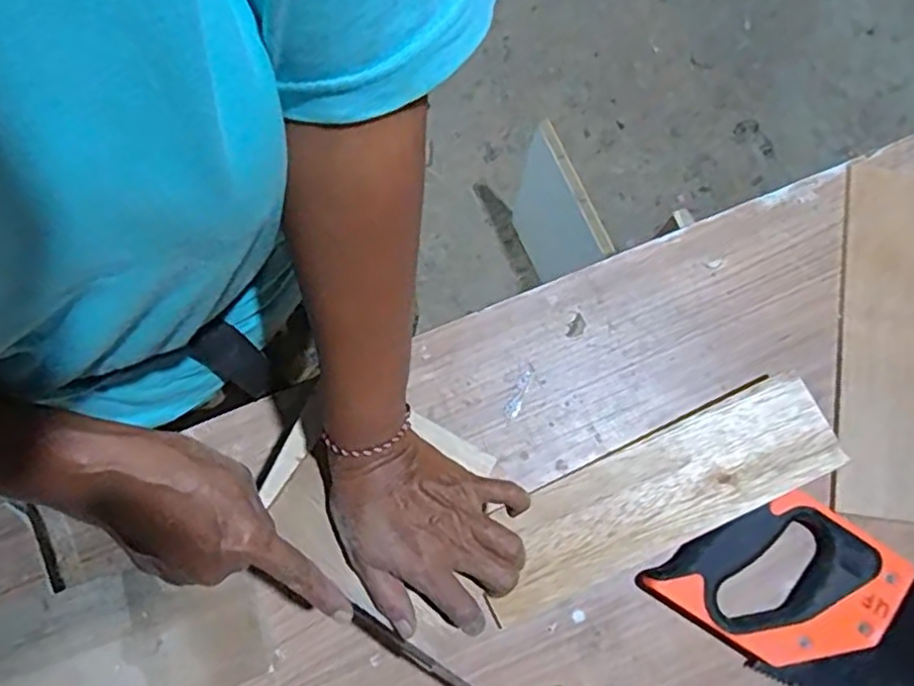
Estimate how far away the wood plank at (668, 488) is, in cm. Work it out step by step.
Opposite edges: (489, 602), (834, 432)
Physical span: about 26.4 cm
Apparent span = sqrt((834 - 489)^2 + (602 - 432)^2) = 385 px
Focal length: about 690 px
Distance = focal length * physical span / apparent span = 690 * 26.4 / 385 = 47.3 cm
